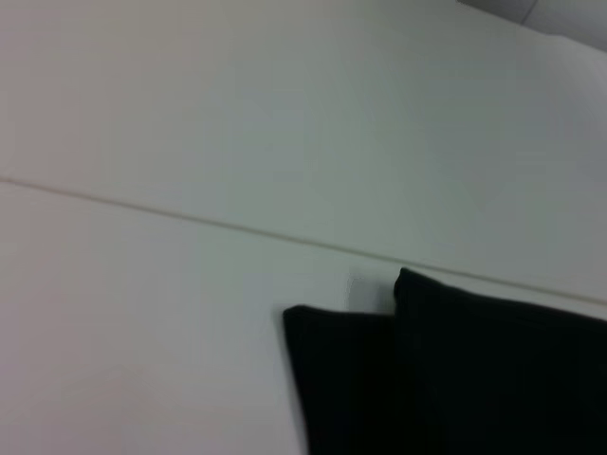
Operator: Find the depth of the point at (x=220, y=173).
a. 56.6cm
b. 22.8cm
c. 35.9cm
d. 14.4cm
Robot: c
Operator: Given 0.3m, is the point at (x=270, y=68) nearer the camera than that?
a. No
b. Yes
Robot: a
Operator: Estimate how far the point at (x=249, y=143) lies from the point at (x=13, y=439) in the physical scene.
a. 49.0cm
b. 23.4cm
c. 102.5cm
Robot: b
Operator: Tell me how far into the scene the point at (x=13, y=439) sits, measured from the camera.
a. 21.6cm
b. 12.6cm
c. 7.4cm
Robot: a
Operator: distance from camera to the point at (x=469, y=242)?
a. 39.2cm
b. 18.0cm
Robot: a
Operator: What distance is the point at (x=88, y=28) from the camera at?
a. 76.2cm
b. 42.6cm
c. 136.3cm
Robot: b
